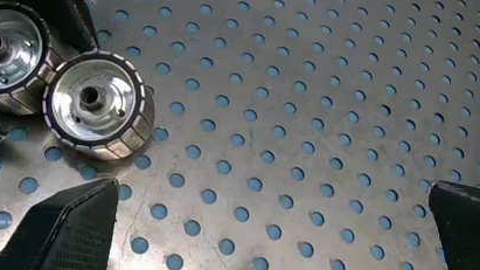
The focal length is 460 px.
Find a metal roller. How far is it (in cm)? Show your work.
Location: (99, 109)
Opposite edges: (61, 67), (140, 146)
Span in pixels = √((140 − 61)² + (146 − 67)²) = 112 px
Actual span ≈ 4.3 cm
Distance from the camera = focal length × actual span ÷ span in pixels = 460 × 4.3 ÷ 112 = 17.7 cm
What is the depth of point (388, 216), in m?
0.221
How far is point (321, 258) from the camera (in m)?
0.202
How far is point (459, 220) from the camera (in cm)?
9.0
